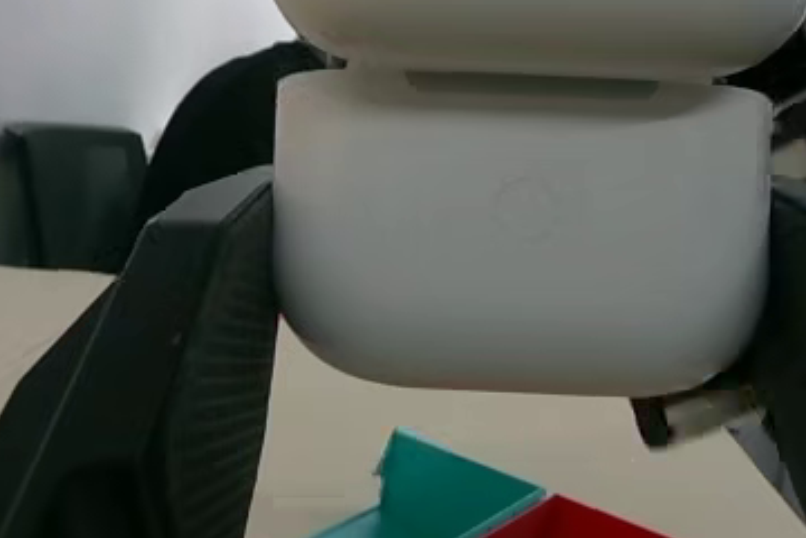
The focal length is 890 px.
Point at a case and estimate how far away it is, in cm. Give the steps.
Location: (520, 193)
Edge pixels: (275, 108), (770, 129)
Apparent size = √((770 - 275)² + (129 - 108)²) = 495 px
True size ≈ 5.0 cm
Distance = focal length × true size / apparent size = 890 × 5.0 / 495 = 9.0 cm
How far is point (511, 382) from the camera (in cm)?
8.8
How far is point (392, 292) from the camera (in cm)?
8.6
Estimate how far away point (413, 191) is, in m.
0.09
